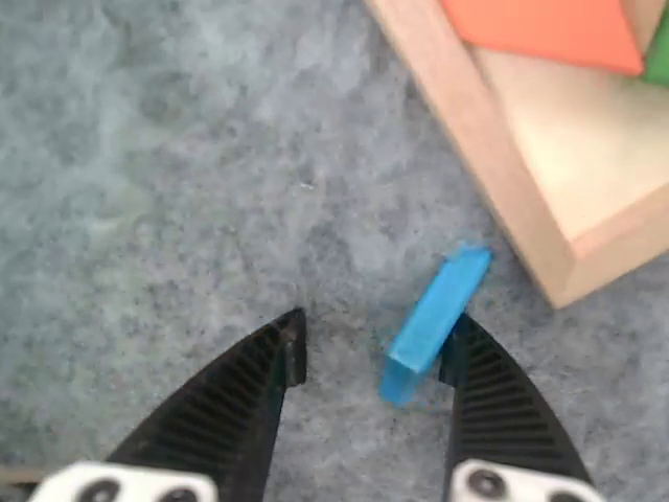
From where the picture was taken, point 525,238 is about 0.108 m away.
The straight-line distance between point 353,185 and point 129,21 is 0.056 m.
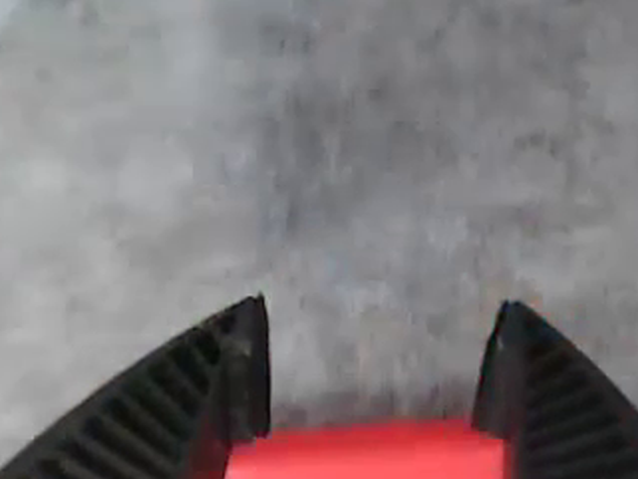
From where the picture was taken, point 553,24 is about 0.130 m away.
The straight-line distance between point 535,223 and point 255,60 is 0.050 m.
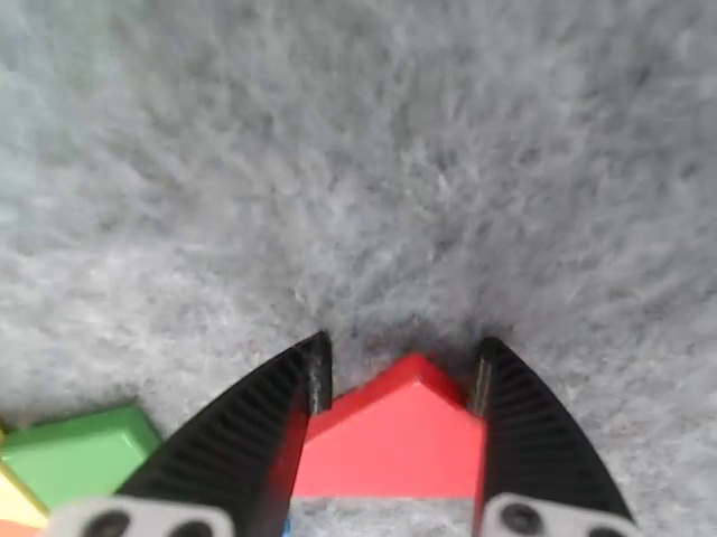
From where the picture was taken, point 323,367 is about 0.110 m away.
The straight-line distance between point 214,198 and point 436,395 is 0.063 m.
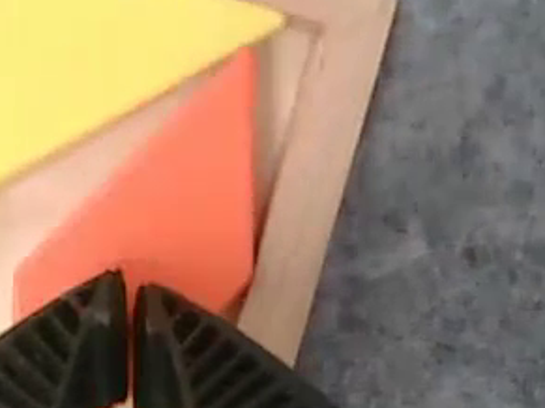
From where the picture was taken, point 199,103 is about 0.132 m away.
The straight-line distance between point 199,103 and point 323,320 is 0.040 m.
